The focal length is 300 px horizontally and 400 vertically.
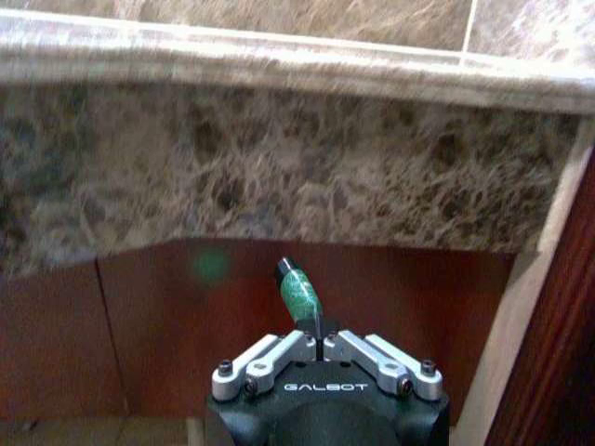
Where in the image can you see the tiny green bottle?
[299, 294]

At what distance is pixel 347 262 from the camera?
363 millimetres

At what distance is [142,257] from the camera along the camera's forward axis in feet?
1.145
